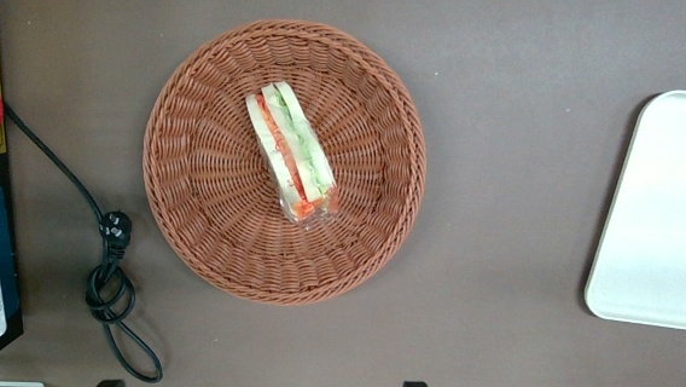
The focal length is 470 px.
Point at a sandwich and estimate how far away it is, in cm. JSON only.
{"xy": [291, 156], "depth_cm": 44.0}
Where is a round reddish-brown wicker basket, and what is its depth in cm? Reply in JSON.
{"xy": [192, 184], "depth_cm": 53.6}
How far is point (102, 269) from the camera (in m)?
0.562
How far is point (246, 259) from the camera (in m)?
0.548
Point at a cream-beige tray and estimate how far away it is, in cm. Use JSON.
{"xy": [650, 221], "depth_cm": 53.3}
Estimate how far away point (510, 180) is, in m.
0.531
